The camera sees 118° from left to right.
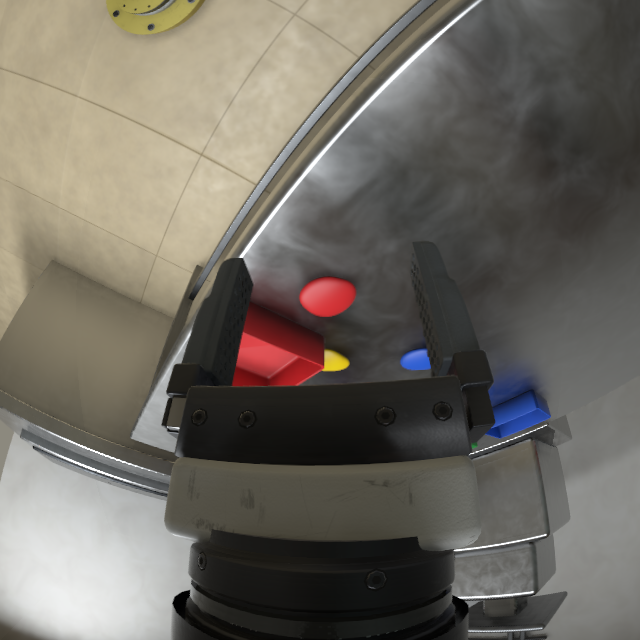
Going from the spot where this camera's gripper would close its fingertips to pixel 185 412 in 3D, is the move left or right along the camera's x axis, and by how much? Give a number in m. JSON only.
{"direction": "left", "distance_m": 0.037}

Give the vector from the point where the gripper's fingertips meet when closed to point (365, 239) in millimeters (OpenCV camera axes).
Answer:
(37, -47, 138)

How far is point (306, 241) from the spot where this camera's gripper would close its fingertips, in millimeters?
150

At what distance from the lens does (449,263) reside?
0.927 feet

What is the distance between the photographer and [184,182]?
106.1cm

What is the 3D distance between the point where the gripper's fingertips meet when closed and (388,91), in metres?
0.140

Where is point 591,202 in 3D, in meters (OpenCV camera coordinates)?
(0.263, -0.114, 0.204)

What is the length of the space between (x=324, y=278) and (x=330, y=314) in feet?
0.155

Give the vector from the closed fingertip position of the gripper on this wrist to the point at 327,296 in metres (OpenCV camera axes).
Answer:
(0.004, 0.001, 0.176)

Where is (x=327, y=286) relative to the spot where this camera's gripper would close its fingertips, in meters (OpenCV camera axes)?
(0.004, -0.008, 0.169)

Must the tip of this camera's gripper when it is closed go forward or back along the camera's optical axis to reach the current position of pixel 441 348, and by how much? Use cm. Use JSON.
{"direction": "back", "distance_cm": 4.3}

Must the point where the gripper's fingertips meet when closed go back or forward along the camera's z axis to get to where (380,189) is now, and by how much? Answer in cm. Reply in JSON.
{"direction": "forward", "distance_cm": 9.9}

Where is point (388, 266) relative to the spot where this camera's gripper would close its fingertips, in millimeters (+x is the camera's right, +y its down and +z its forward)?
(62, -27, 162)

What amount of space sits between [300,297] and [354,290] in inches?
2.14

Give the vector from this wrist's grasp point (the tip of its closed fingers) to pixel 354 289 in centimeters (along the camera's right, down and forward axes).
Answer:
(3.1, -0.6, 17.8)

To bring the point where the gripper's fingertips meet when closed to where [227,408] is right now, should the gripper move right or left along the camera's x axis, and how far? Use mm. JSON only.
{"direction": "left", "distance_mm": 26}

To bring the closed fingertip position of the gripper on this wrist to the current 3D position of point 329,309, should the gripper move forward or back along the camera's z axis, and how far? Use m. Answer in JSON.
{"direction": "forward", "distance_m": 0.189}

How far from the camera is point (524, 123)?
16.6 cm

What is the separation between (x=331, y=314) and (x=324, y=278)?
0.048 m

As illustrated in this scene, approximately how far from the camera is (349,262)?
11.33 inches
